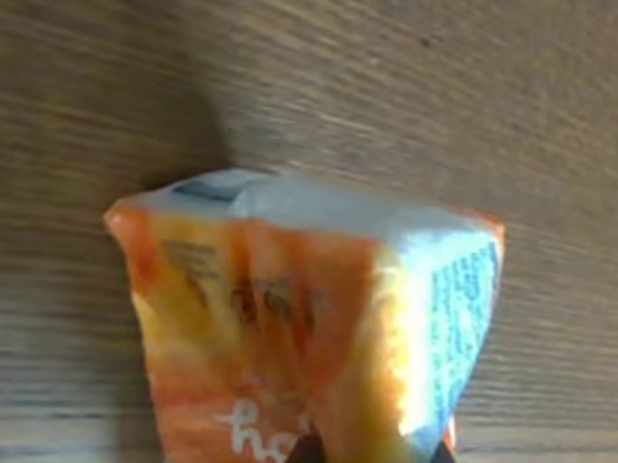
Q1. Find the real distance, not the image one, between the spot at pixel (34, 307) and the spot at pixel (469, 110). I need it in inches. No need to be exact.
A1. about 3 in

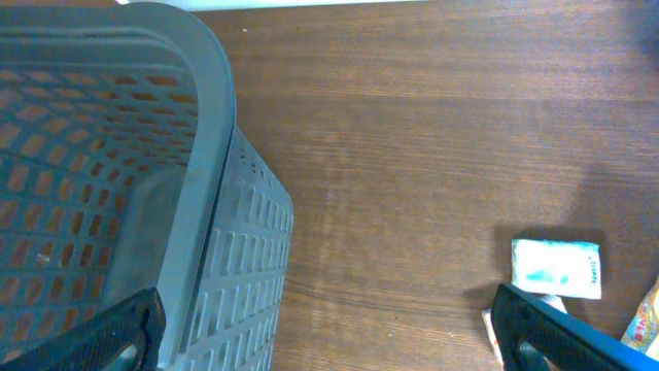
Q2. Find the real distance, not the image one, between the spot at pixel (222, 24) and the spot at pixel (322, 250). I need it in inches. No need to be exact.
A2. about 16 in

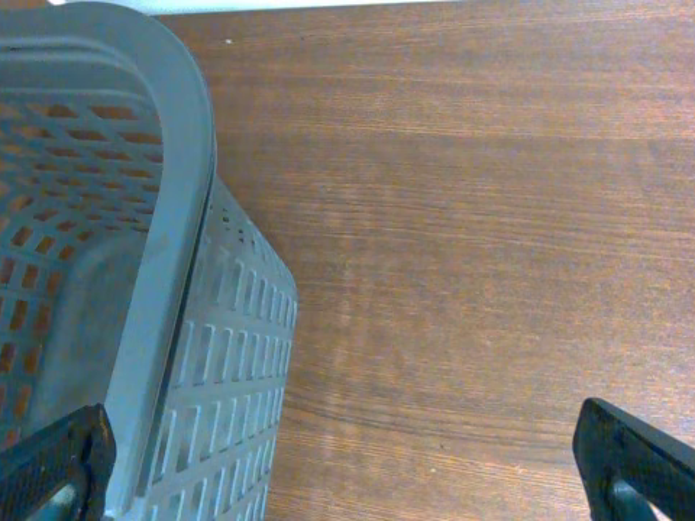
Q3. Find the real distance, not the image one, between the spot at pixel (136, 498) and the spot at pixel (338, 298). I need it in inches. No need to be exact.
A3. about 12 in

